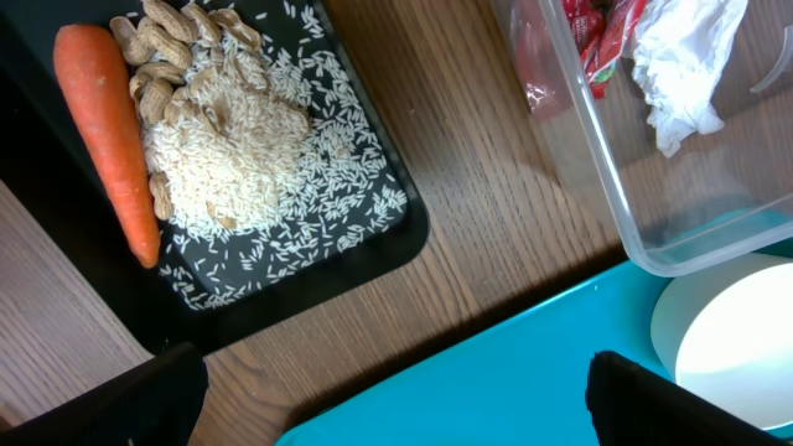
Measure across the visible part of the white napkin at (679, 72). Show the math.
True span ≈ 4.7 cm
Endpoints: (636, 64), (717, 80)
Apparent span = sqrt((717 - 636)^2 + (80 - 64)^2) = 83 px
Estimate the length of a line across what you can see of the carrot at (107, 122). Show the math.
True span ≈ 13.3 cm
Endpoints: (75, 25), (155, 264)
Apparent span = sqrt((155 - 75)^2 + (264 - 25)^2) = 252 px
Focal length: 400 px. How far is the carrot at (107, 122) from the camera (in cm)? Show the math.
Distance = focal length * true span / apparent span = 400 * 13.3 / 252 = 21.1 cm
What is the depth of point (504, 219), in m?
0.26
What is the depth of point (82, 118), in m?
0.21
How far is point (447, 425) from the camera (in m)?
0.31
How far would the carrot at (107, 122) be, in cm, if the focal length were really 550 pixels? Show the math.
Distance = focal length * true span / apparent span = 550 * 13.3 / 252 = 29.0 cm
